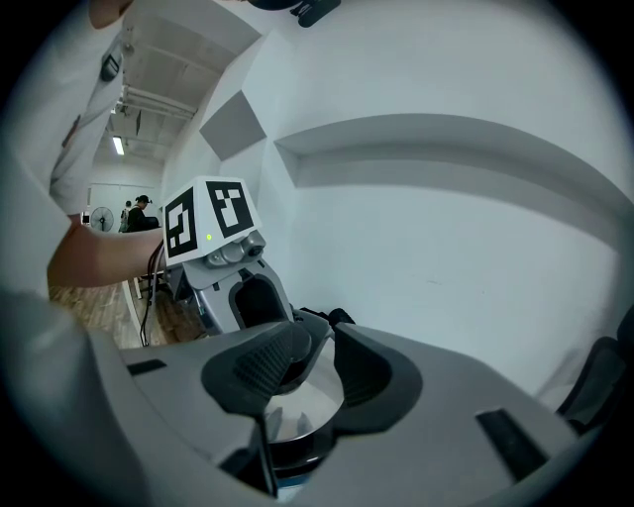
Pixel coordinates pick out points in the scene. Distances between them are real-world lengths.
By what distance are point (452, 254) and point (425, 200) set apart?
185 millimetres

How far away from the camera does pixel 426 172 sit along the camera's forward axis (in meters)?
0.38

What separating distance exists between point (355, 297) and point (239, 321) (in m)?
0.47

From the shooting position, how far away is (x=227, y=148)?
22.38 inches

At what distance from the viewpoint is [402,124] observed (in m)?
0.30

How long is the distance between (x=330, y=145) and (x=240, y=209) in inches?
20.57

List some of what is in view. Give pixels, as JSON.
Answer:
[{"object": "steel lid", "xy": [305, 402]}]

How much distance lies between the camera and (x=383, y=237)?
466 millimetres

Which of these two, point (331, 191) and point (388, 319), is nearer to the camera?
point (388, 319)

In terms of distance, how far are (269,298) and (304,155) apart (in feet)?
2.10

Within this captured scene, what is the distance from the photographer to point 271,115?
1.446ft

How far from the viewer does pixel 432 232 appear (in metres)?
0.39

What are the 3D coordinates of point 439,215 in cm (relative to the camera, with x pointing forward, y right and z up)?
(37.2, 37.2, 10.9)

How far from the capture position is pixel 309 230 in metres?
0.61

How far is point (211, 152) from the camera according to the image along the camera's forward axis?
0.87 meters

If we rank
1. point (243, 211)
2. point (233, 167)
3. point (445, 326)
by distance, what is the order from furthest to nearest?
point (233, 167) > point (445, 326) > point (243, 211)

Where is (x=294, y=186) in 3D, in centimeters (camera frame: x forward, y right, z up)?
(62.7, -9.6, 28.6)

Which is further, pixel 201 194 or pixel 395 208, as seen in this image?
pixel 395 208
